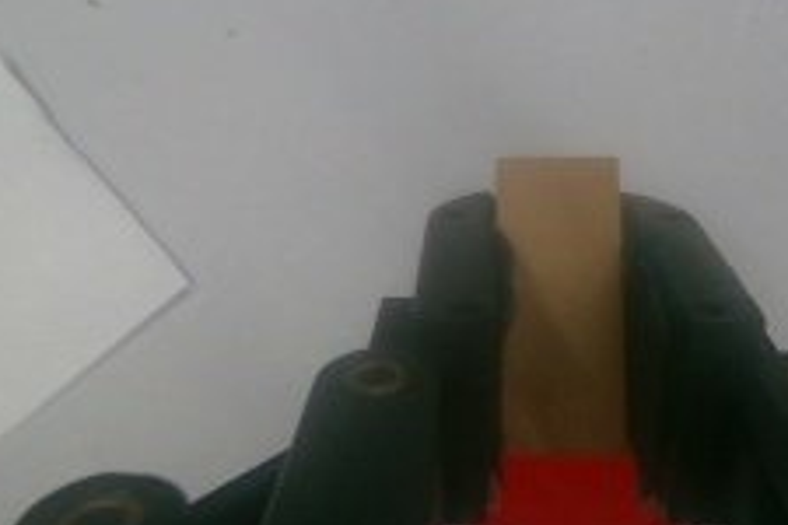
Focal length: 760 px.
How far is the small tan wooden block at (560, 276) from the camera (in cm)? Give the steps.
Physical size ~ 3.8 cm
Edge pixels: (557, 157), (566, 451)
Size in the image = sqrt((566 - 557)**2 + (451 - 157)**2) = 294 px
Distance = focal length * physical size / size in the image = 760 * 3.8 / 294 = 9.8 cm
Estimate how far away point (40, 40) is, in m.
0.232
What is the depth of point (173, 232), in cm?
21.0
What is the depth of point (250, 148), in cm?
22.2
